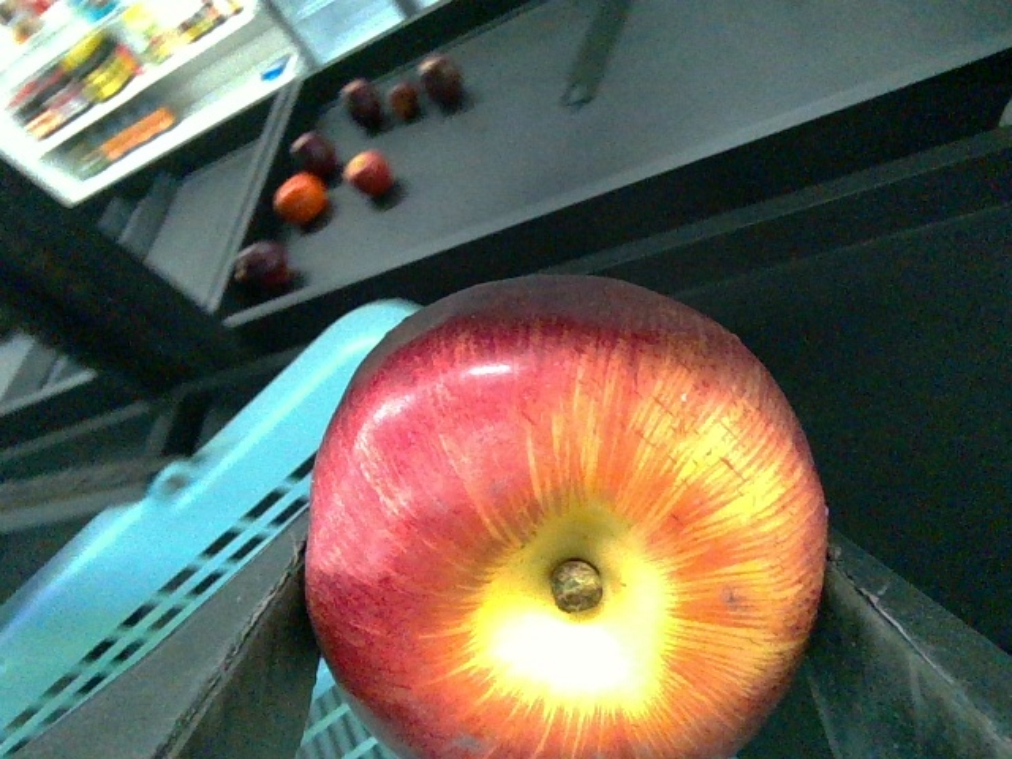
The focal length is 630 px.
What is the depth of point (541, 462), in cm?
6.7
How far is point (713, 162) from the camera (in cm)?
67.5
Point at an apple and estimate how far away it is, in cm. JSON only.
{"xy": [570, 506], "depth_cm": 6.9}
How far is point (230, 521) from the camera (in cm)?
27.2
